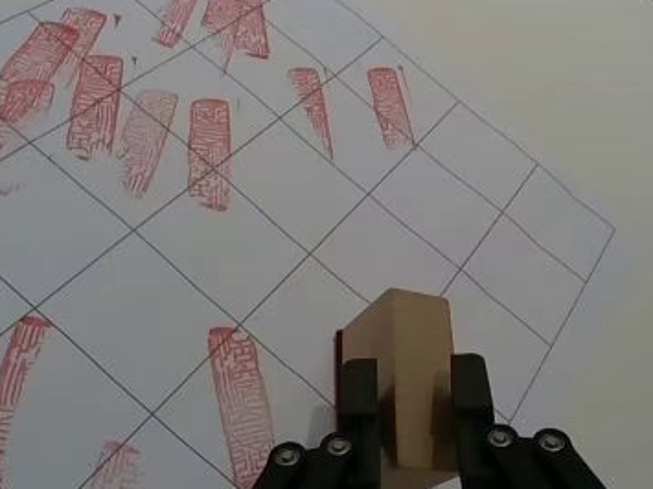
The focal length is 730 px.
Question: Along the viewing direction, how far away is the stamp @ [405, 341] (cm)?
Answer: 17.3

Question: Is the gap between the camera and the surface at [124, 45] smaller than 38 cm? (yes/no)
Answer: Yes

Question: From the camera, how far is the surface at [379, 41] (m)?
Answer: 0.277

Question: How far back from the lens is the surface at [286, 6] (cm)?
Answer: 27.0

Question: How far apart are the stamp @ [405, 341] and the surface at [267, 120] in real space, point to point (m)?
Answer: 0.103

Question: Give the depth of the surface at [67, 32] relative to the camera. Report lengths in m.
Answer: 0.235

